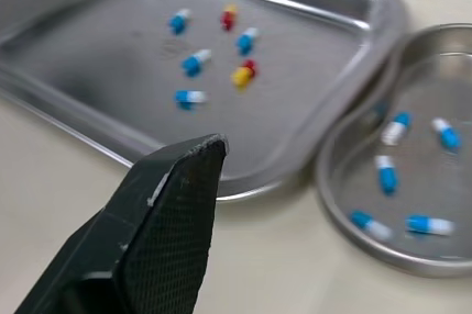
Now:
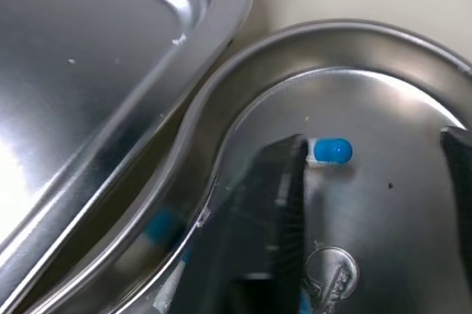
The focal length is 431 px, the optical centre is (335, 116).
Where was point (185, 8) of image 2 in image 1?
[368, 31]
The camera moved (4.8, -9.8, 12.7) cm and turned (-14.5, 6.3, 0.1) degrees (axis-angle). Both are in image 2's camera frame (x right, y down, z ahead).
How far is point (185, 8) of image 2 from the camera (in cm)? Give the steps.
Same point in image 1: (368, 31)
Lens distortion: small
Without the rotation = (368, 31) rotated by (14.5, -6.3, -0.1) degrees = (321, -91)
Shift in x = 321 - 185 = 136 px
Pixels from centre = 321 - 335 = -14 px
Depth = (focal length * move right - pixels from centre * move ahead) / shift = (431 * 4.8 - (-14) * 12.7) / 136 = (2068.8 - (-177.8)) / 136 = 2246.6 / 136 = 16.5 cm
